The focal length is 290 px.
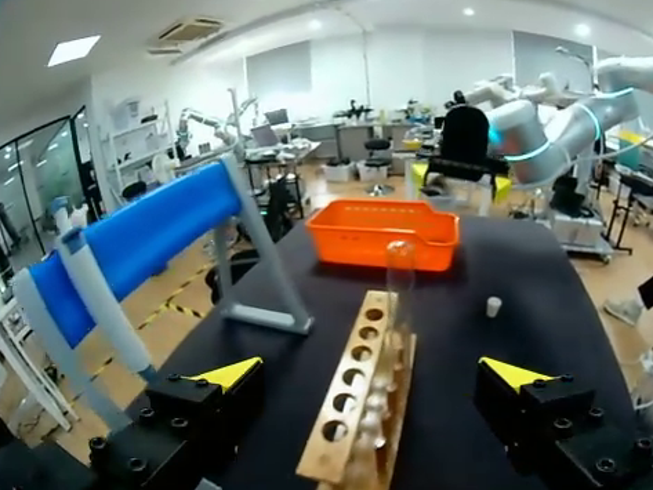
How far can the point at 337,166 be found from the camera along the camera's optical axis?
3817mm

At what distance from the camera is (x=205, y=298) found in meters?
1.934

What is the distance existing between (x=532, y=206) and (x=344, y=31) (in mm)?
4357

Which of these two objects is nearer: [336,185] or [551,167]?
[551,167]

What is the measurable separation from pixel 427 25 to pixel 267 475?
219.63 inches

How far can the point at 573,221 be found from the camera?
5.058 feet

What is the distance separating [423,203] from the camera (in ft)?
2.004

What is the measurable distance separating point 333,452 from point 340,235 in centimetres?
41.1

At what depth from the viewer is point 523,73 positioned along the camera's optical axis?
351.5 cm

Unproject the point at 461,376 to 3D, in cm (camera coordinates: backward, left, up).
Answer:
(-31.5, -16.7, -16.7)

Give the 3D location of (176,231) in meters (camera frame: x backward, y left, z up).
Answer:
(-0.268, 0.153, 0.015)

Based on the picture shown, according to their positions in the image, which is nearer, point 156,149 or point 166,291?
point 166,291

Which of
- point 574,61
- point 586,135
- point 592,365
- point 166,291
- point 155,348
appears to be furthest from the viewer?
point 574,61

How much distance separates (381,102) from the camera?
4751 millimetres

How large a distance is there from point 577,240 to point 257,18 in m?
4.675

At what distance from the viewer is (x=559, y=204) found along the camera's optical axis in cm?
168.8

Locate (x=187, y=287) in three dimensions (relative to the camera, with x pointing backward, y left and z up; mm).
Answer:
(-2089, 1096, -318)

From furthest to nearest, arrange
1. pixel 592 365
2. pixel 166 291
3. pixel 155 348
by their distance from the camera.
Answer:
pixel 166 291 > pixel 155 348 > pixel 592 365

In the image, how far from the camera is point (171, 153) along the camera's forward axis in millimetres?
4424

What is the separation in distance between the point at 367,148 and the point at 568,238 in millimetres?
2405

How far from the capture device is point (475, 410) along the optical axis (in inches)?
10.49

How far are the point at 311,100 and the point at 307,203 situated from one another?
3066 mm

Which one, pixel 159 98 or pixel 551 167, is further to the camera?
pixel 159 98
